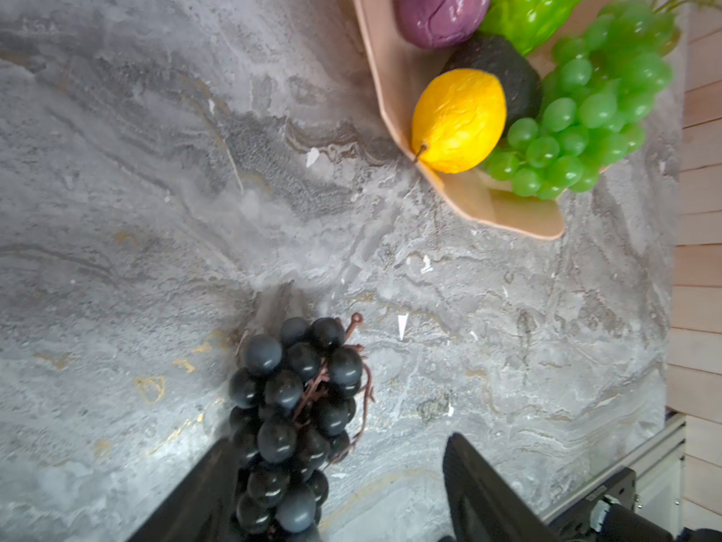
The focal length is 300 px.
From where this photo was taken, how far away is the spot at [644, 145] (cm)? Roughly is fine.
45
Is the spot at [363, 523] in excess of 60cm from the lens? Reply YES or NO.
NO
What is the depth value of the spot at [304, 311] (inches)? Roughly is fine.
8
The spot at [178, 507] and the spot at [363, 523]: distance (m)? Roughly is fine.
0.21
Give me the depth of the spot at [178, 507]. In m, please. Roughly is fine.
0.06
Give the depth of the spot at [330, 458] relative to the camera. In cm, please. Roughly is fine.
15
